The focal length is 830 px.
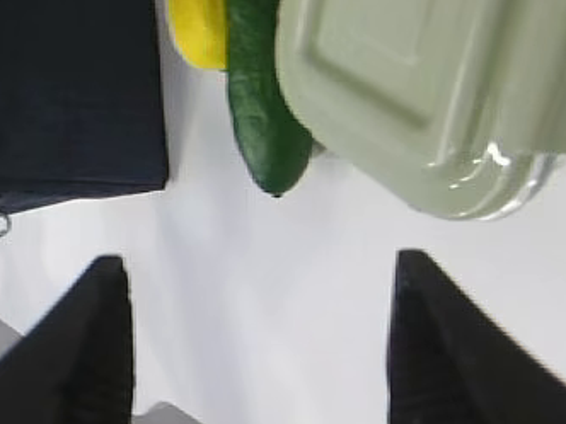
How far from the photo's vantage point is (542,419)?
80 millimetres

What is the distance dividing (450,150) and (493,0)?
3.9cm

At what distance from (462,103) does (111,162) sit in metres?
0.27

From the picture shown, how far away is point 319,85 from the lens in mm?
253

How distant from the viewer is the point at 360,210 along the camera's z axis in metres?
0.34

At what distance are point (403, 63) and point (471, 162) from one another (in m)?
0.03

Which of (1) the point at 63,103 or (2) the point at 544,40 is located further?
(1) the point at 63,103

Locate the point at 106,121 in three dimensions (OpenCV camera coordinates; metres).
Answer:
(-0.092, -0.047, 0.429)

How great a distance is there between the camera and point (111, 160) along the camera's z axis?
0.43 m

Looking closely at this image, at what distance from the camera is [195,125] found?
44.2cm

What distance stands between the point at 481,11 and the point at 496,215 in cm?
5.3

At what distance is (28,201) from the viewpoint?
0.43 metres

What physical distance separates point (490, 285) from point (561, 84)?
11.0cm

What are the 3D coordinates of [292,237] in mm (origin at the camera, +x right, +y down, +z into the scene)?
(4, 12, 384)

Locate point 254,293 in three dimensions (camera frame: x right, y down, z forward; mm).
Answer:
(-14, 40, 420)

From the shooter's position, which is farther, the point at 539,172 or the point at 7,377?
the point at 539,172

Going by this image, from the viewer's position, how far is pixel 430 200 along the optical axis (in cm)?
22.2

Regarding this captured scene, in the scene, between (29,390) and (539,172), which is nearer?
(29,390)

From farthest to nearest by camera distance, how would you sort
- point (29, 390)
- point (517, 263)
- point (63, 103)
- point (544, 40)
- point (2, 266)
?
point (2, 266) > point (63, 103) > point (517, 263) > point (544, 40) > point (29, 390)

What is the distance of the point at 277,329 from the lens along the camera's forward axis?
0.41 m

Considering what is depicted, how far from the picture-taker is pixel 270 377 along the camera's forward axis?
1.379 ft

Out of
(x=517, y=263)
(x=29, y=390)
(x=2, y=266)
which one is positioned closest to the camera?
(x=29, y=390)

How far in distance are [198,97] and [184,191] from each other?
58mm
